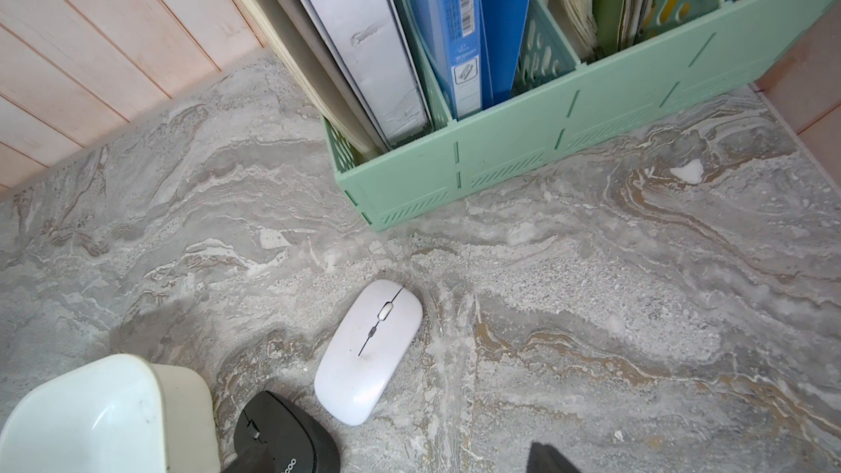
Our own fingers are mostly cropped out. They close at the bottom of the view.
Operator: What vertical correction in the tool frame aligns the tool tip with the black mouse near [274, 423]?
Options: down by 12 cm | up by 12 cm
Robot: down by 12 cm
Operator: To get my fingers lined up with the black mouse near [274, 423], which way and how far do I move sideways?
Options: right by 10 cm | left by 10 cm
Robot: left by 10 cm
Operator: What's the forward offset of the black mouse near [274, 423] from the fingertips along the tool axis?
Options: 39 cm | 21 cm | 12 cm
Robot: 12 cm
